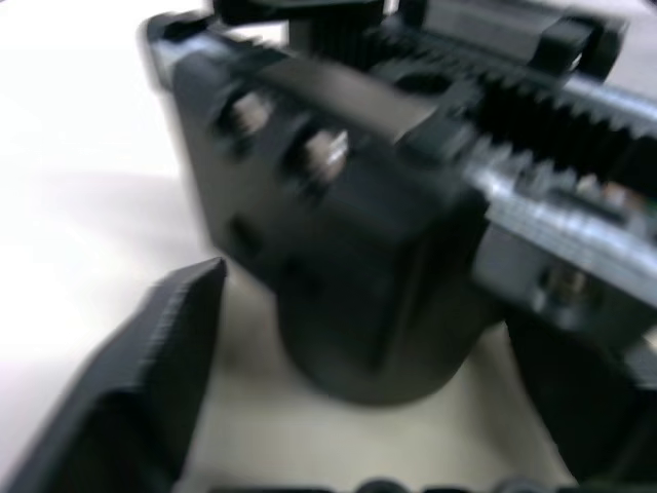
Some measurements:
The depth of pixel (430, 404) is 91mm.
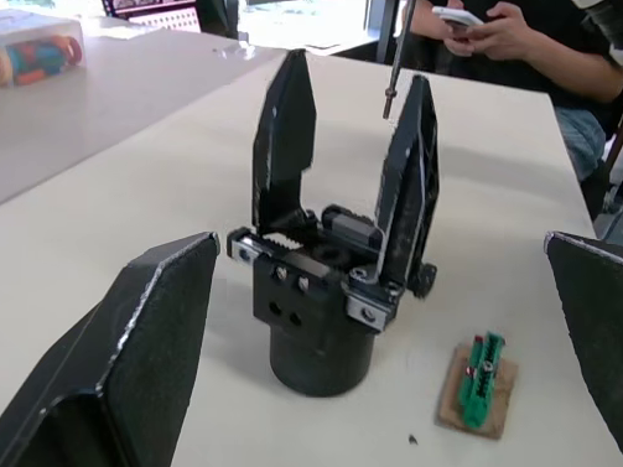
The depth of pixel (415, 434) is 206mm.
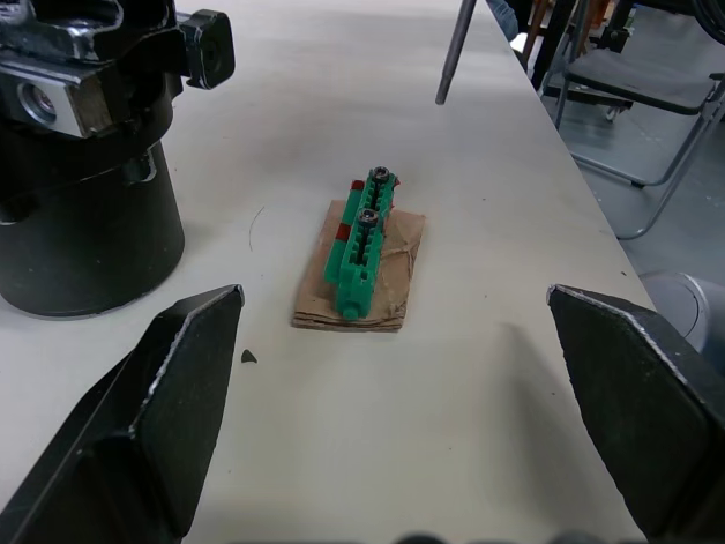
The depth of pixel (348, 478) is 89mm.
